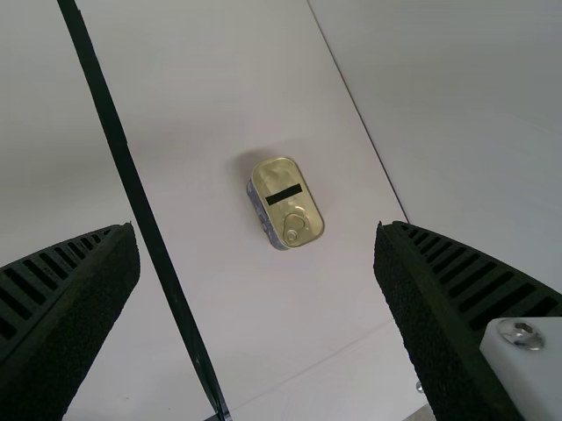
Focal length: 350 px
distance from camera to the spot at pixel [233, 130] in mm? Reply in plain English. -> Relative to the camera, the spot at pixel [233, 130] sits at a depth of 428 mm.
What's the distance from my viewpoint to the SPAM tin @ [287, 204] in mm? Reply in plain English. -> The range from the camera to the SPAM tin @ [287, 204] is 377 mm.
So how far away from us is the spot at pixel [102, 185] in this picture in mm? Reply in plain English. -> The estimated depth of the spot at pixel [102, 185] from the camera is 372 mm.
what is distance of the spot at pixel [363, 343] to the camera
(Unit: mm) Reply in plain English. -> The distance between the lens and the spot at pixel [363, 343] is 414 mm.
